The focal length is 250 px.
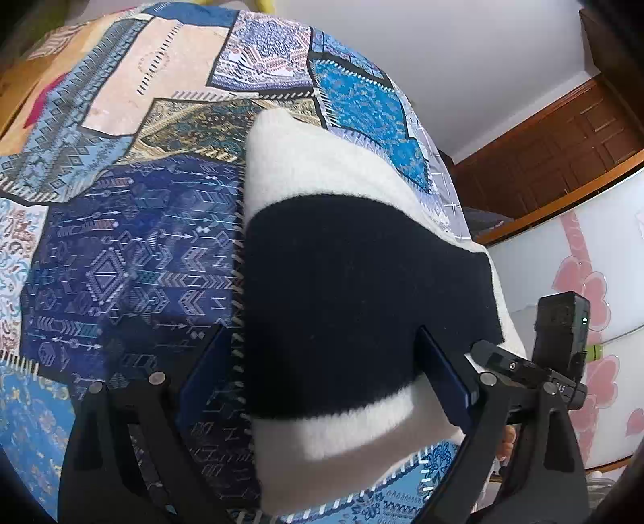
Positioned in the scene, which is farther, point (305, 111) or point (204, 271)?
point (305, 111)

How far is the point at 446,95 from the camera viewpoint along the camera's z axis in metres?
1.314

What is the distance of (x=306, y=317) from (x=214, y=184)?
12.3 cm

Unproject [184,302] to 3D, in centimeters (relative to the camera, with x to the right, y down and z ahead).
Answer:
(-8.2, 2.5, 13.0)

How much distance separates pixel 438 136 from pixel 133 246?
7.370ft

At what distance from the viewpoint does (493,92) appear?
119.6cm

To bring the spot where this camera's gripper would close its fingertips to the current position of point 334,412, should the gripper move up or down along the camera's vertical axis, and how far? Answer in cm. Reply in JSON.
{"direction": "down", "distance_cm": 2.3}

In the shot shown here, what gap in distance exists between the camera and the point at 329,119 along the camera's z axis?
28.5cm

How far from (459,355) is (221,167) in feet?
0.649

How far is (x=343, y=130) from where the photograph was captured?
281 millimetres

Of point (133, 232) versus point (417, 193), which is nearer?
point (133, 232)

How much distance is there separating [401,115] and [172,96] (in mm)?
441

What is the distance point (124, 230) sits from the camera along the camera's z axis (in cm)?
12.2

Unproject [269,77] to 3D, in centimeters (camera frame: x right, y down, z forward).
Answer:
(-8.8, -30.3, 32.4)

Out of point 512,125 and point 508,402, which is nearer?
point 508,402

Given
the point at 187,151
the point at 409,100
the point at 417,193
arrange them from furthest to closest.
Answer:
the point at 409,100
the point at 417,193
the point at 187,151

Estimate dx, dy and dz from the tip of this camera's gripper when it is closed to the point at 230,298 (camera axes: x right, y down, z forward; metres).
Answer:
(-0.057, -0.011, 0.015)

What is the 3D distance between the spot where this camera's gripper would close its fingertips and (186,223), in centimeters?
10.7

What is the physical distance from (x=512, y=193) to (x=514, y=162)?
0.275 meters

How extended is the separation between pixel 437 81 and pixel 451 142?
0.762m

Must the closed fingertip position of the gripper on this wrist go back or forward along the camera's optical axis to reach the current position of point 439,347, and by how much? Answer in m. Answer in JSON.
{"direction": "back", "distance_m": 0.042}

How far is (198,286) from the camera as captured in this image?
0.137 m

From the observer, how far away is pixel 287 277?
10.1 cm

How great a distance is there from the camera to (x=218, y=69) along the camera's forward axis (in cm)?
27.4

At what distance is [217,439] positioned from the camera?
0.103m

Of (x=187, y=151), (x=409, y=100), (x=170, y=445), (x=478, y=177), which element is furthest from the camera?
(x=478, y=177)

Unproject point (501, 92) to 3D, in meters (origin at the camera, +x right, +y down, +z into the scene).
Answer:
(1.374, -1.280, 1.182)
